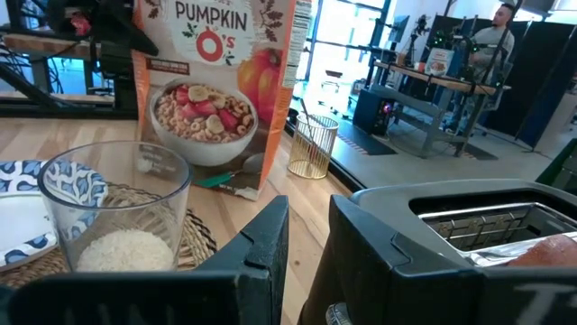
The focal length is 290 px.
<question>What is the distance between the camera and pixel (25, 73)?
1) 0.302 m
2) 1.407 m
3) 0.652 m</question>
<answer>2</answer>
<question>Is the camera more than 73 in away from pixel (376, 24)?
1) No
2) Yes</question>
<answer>2</answer>
